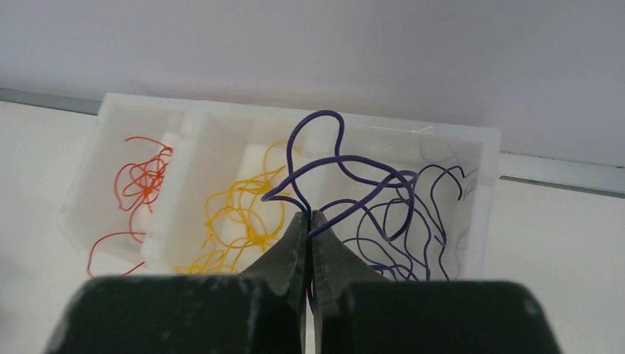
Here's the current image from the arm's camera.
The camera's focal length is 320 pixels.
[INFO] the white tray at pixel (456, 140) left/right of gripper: Right
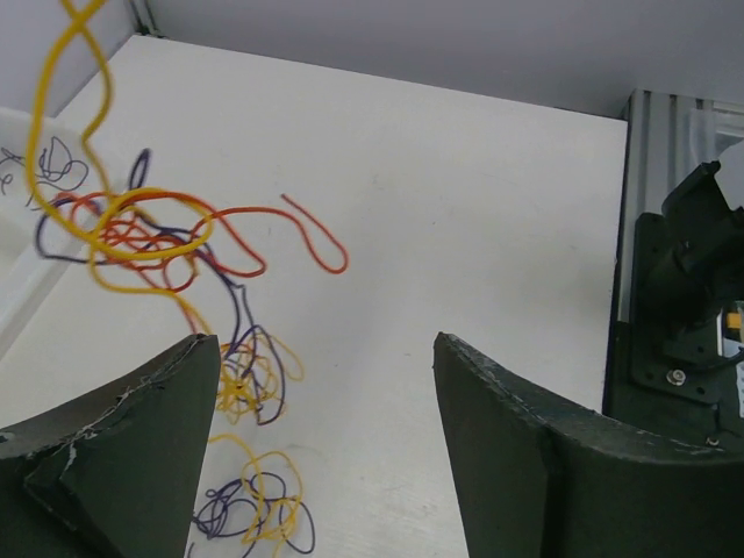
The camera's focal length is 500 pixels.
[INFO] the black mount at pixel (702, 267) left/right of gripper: Right
